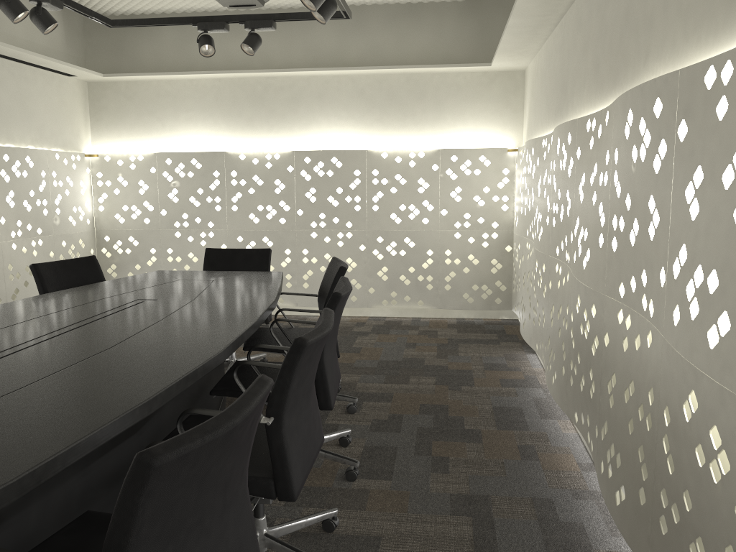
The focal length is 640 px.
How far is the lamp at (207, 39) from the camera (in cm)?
369.4
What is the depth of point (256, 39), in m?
3.611
